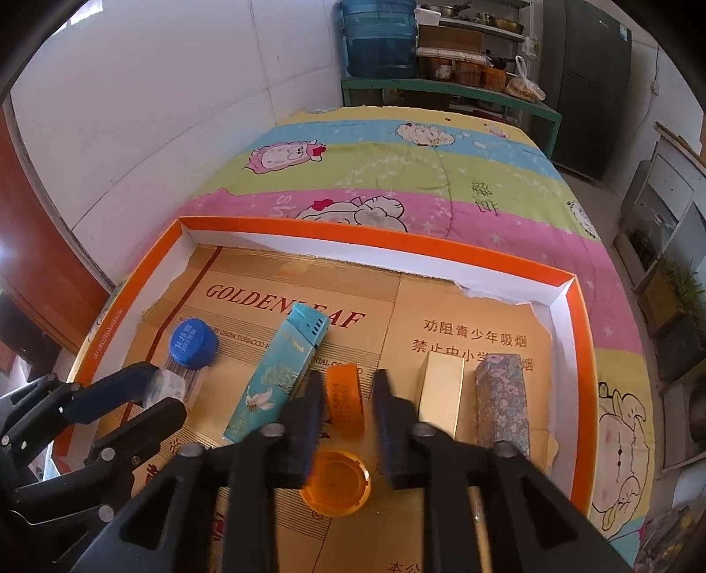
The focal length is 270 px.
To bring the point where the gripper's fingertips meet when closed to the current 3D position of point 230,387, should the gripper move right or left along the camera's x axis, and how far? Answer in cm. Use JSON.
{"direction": "left", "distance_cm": 6.7}

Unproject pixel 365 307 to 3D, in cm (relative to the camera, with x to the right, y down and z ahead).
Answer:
(0.8, 0.0, 15.9)

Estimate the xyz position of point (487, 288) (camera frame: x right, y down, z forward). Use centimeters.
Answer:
(8.6, -1.2, 15.5)

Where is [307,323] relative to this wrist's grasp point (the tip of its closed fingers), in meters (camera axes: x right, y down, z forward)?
(-0.023, -0.028, 0.011)

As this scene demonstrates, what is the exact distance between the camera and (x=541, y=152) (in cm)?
31.6

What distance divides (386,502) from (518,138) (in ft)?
1.80

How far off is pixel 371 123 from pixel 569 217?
327 mm

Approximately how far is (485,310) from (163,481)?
0.17 meters

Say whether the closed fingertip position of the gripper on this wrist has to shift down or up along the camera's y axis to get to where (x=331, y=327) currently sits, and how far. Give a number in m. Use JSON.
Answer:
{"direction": "up", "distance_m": 0.025}

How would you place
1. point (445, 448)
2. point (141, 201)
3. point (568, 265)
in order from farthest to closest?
point (141, 201) → point (568, 265) → point (445, 448)

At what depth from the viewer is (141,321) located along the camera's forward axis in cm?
16.7

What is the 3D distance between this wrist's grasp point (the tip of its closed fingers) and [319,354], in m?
0.03

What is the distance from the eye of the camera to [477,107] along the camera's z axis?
1193 mm

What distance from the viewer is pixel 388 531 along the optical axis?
90 mm

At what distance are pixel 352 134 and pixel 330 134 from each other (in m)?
0.03

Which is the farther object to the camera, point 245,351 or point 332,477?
point 245,351

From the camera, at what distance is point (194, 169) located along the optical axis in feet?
0.98

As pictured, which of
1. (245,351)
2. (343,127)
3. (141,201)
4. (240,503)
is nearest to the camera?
(240,503)

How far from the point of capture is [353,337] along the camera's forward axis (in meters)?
0.15

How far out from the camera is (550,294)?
13.8 centimetres

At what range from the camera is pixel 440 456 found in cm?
6.3

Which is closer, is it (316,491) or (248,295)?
(316,491)

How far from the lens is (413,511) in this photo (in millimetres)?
94

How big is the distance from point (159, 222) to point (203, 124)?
0.534 feet

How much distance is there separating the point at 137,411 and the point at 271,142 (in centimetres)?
40.4

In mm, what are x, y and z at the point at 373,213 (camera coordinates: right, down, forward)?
(19, -78, 214)

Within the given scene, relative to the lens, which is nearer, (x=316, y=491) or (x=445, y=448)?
(x=445, y=448)
